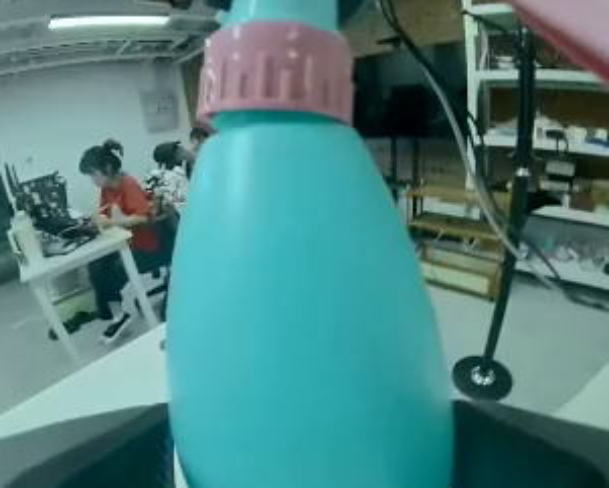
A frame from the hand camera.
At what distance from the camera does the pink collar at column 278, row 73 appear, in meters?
Maybe 0.052 m.
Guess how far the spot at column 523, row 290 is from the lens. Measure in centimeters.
About 193.0 cm from the camera.
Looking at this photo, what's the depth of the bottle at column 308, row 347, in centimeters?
Roughly 4.6 cm from the viewpoint.
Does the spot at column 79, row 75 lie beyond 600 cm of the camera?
No
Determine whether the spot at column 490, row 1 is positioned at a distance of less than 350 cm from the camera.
Yes
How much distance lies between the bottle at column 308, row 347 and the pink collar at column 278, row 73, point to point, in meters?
About 0.048 m apart.
